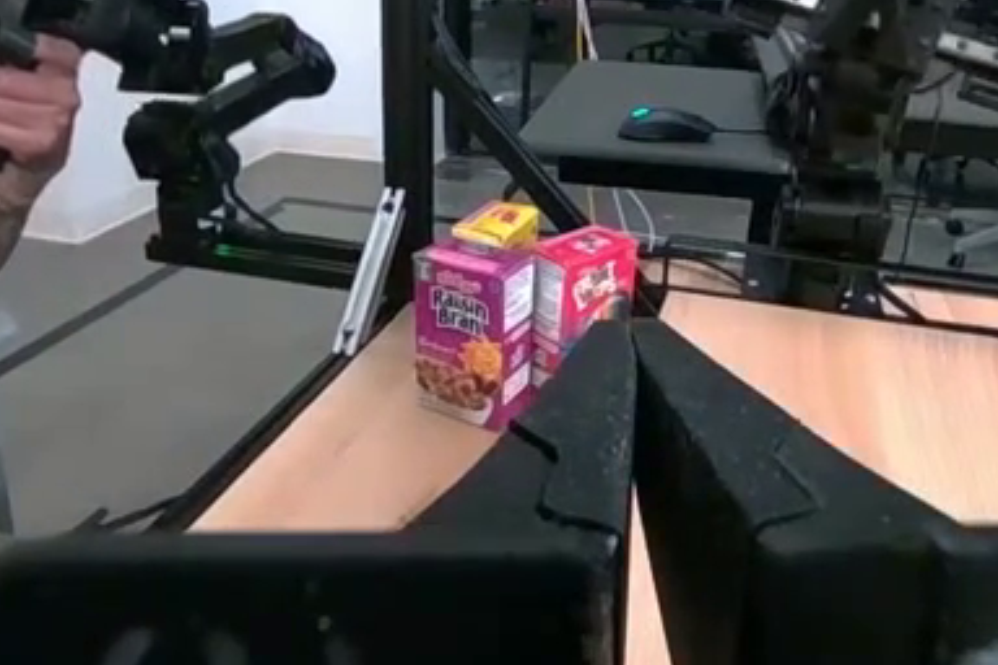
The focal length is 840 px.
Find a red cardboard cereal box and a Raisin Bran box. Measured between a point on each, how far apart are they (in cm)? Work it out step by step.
Red cardboard cereal box: pixel (588, 258), depth ≈ 60.2 cm
Raisin Bran box: pixel (474, 281), depth ≈ 57.4 cm
Offset in the image plane ≈ 8.0 cm
Depth offset = 60.2 − 57.4 = 2.8 cm
Total distance = √(offset in the image plane² + depth offset²) = √(8.0² + 2.8²) = 8.5 cm
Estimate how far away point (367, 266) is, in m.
0.73
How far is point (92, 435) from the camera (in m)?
2.04
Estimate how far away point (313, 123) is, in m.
3.79
